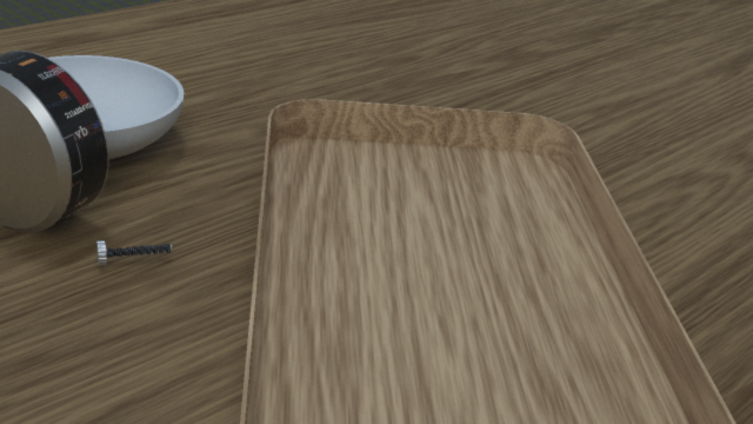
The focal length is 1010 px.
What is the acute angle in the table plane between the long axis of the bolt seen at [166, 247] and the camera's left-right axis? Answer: about 18 deg
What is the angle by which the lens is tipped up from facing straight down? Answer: about 61 deg
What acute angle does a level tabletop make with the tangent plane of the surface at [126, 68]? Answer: about 79 deg
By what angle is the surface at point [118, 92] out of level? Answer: about 44 deg
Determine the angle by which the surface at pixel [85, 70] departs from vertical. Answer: about 19 deg
